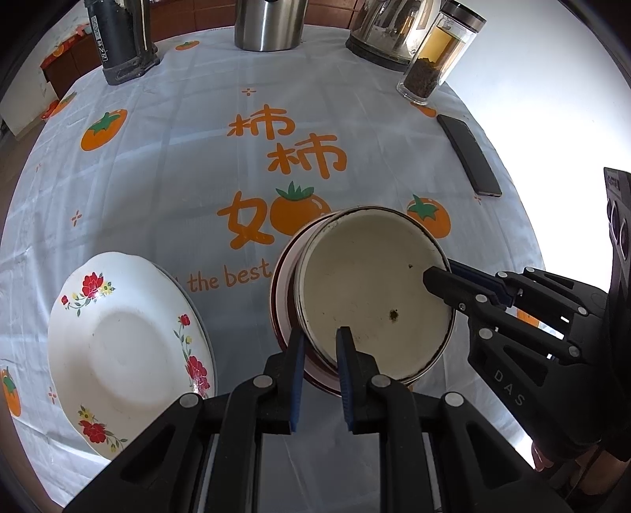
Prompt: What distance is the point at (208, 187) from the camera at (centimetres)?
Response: approx. 21.2 cm

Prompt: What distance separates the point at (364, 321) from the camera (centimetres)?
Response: approx. 16.6 cm

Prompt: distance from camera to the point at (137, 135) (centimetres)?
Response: approx. 21.1 cm

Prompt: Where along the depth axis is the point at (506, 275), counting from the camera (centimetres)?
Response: approx. 12.1 cm

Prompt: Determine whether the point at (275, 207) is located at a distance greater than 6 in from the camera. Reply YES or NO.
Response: YES

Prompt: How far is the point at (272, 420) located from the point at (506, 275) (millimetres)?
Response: approx. 153 mm

